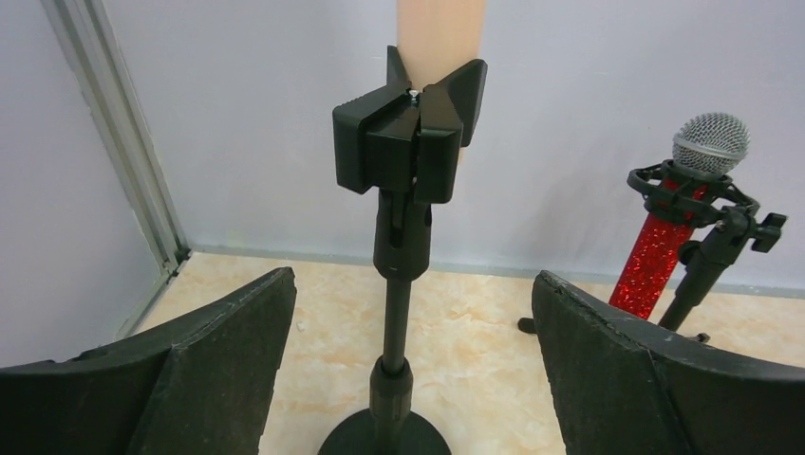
The glittery red stick microphone @ (711,141) lies at roughly 31.4 cm from the camera.
Measured along the approach axis, the fingertips are short of the small black tripod stand @ (403,128) by 2.1 cm.
Lining my fingers up with the glittery red stick microphone @ (711,141) takes a sideways move of 23.4 cm right.
